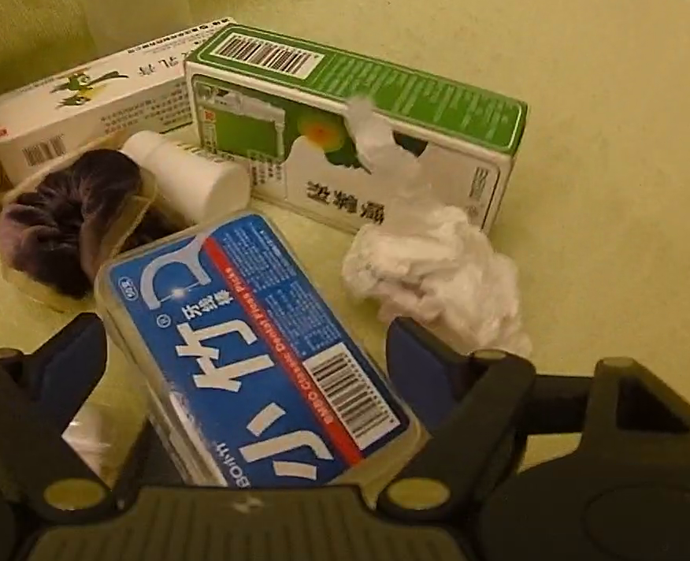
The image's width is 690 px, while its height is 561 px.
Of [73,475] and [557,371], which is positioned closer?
[73,475]

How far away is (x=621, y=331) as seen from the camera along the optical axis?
0.184m

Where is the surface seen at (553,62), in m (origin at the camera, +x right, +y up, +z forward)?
(0.107, 0.103, 0.269)

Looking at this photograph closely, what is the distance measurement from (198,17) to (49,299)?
16.3cm

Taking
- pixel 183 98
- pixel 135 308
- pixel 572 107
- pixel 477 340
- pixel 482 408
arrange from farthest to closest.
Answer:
pixel 572 107 → pixel 183 98 → pixel 477 340 → pixel 135 308 → pixel 482 408

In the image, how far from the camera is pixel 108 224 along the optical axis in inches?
6.10

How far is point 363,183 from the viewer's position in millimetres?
178

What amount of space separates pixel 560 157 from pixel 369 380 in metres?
0.144

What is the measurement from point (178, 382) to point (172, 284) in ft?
0.082

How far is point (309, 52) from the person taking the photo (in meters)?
0.174

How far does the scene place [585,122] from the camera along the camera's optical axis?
244 mm

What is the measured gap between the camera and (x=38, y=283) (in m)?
0.156

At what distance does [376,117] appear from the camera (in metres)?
0.150

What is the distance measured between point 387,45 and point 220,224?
16.2 cm

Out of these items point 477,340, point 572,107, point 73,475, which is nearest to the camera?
point 73,475

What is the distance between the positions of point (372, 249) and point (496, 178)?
40 mm

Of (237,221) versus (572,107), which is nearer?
(237,221)

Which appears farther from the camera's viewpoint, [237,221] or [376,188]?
[376,188]

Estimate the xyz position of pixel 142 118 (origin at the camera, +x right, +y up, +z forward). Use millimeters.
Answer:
(-77, 61, 212)

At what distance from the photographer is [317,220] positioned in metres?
0.199

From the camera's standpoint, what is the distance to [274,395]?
0.128 metres

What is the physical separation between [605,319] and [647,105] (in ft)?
0.431

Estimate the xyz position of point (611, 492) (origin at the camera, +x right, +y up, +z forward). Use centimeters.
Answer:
(3.3, -2.7, 6.5)
